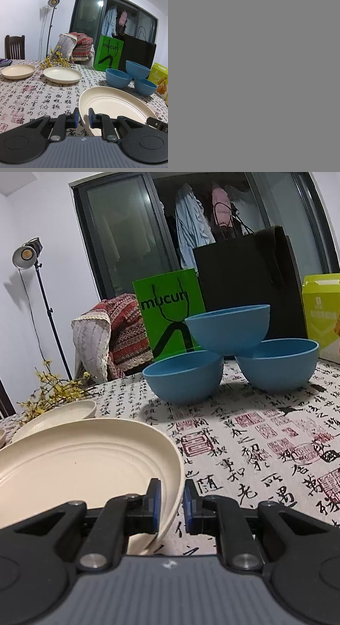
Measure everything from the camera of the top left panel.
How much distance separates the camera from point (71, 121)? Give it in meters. 0.096m
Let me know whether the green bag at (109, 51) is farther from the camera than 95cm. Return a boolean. false
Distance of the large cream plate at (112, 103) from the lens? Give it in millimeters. 223mm
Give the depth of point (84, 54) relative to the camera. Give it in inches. 47.5in
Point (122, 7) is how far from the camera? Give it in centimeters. 206.9cm
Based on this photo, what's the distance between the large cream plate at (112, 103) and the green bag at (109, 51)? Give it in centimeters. 55.0cm
